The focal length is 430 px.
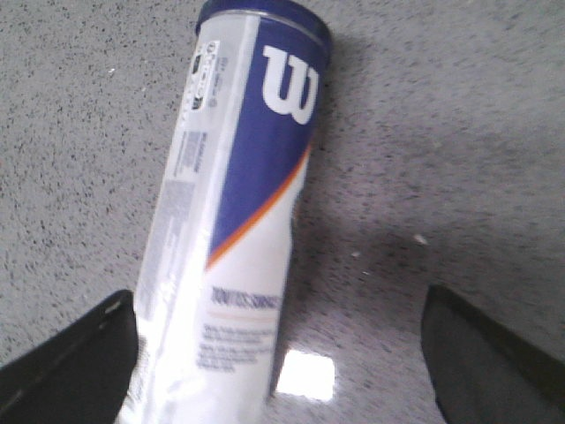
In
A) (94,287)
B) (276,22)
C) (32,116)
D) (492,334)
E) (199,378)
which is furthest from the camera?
(32,116)

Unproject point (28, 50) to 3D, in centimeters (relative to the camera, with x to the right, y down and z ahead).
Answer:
(-18.3, -11.0, 31.9)

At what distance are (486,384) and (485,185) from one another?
7.64 inches

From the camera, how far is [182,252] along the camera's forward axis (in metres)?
0.202

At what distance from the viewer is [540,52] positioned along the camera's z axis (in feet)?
0.878

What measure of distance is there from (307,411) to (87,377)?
18.9 cm

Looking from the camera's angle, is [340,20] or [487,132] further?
[340,20]

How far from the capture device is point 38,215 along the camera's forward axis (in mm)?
295

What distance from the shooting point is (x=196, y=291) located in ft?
0.646

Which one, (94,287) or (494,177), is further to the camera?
(94,287)

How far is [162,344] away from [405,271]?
0.463 ft

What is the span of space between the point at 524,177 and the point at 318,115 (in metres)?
0.127

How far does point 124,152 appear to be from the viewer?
0.960 ft

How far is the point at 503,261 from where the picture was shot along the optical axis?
0.248m

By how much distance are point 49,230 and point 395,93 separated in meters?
0.243

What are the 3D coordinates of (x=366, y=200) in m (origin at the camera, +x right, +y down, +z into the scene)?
(0.053, -0.001, 0.266)

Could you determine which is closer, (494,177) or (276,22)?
(276,22)

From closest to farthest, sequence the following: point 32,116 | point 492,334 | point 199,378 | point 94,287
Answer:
point 492,334
point 199,378
point 94,287
point 32,116

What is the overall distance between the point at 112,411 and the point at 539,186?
0.816ft

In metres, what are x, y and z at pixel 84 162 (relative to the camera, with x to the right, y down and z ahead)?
(-0.132, -0.026, 0.296)

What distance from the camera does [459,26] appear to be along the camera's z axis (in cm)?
27.8

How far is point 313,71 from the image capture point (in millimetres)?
224

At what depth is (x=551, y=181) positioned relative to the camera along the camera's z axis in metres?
0.253
